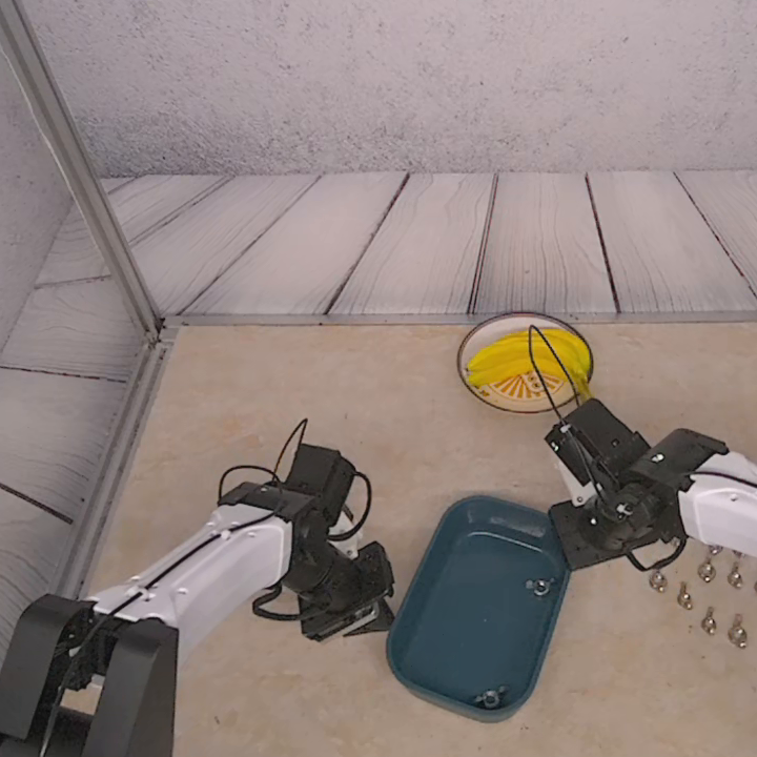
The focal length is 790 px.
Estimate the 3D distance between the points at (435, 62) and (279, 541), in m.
0.63
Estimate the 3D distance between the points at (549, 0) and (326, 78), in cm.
28.4
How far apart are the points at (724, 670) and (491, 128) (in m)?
0.71
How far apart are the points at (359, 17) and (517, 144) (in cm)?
25.2
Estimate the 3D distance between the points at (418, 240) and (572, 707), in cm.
66.2
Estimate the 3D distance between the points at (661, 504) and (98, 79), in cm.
84.4
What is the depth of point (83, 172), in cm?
104.3
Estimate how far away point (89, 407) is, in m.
1.07
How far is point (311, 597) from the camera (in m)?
0.76
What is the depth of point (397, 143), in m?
1.05
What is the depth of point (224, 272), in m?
1.21
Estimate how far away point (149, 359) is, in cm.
124.0
